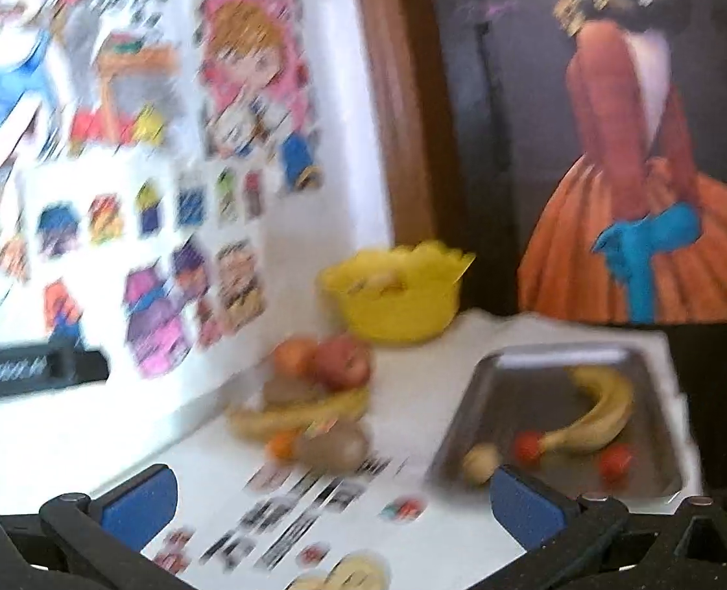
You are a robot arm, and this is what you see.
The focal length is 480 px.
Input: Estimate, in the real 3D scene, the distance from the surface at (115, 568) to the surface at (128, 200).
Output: Around 17.4 inches
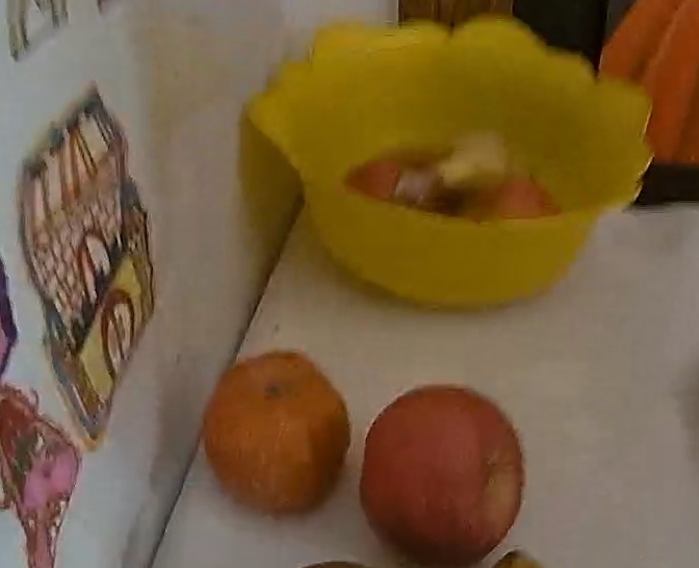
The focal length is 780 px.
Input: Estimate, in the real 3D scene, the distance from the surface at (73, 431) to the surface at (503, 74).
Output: Around 14.6 inches
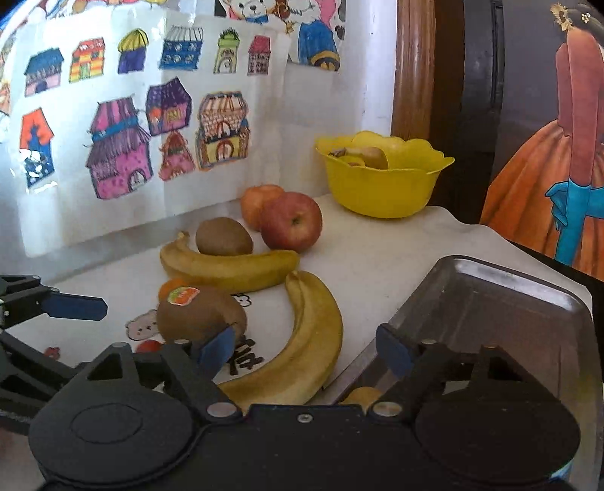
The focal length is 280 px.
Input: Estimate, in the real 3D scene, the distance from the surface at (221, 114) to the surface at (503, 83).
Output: Around 25.6 inches
